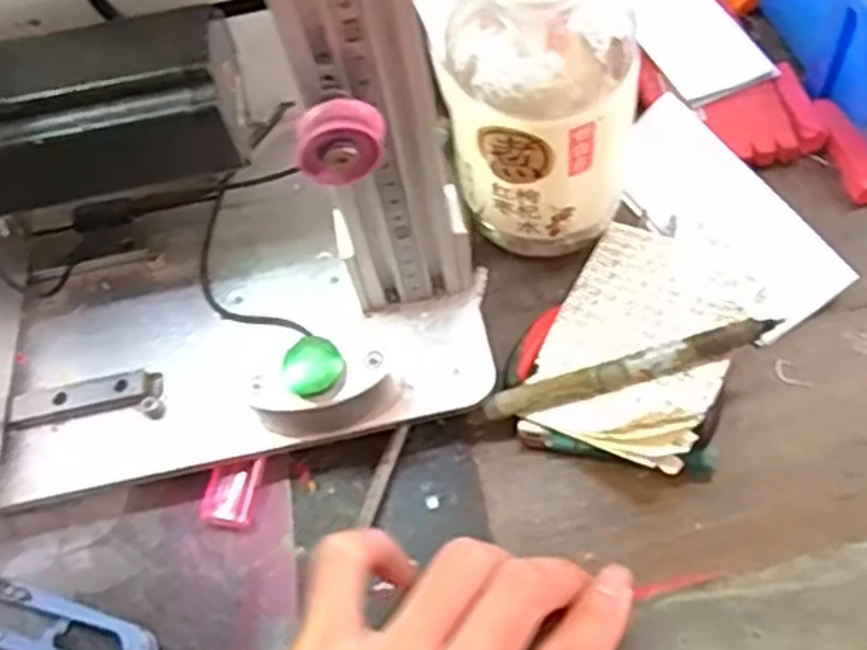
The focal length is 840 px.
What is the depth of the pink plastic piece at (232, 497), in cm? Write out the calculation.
Edges: (246, 460), (229, 528)
True span across the view ~ 2.8 cm
Span in pixels = sqrt((246 - 229)**2 + (528 - 460)**2) = 70 px
Depth = focal length * true span / span in pixels = 840 * 2.8 / 70 = 33.6 cm
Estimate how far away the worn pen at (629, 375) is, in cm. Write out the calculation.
Edges: (481, 411), (772, 328)
True span across the view ~ 11.8 cm
Span in pixels = sqrt((772 - 481)**2 + (411 - 328)**2) = 303 px
Depth = focal length * true span / span in pixels = 840 * 11.8 / 303 = 32.7 cm
